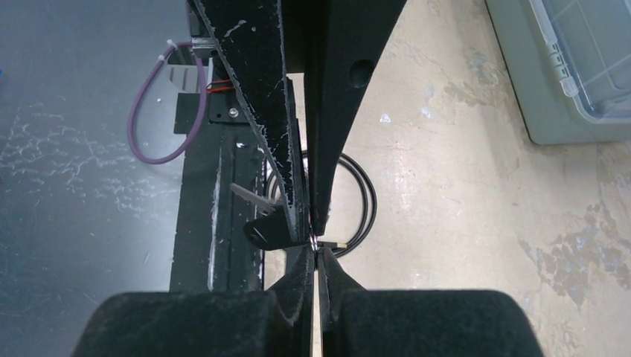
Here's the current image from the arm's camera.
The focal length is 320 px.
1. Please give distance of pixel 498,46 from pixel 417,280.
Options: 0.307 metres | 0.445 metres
0.445 metres
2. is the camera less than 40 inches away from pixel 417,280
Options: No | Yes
Yes
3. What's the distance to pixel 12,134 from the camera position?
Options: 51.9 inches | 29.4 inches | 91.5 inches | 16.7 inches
16.7 inches
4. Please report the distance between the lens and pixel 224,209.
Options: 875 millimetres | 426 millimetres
426 millimetres
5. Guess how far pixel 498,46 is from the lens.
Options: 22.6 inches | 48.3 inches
22.6 inches
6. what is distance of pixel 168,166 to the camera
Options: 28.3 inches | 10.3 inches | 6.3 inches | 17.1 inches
17.1 inches
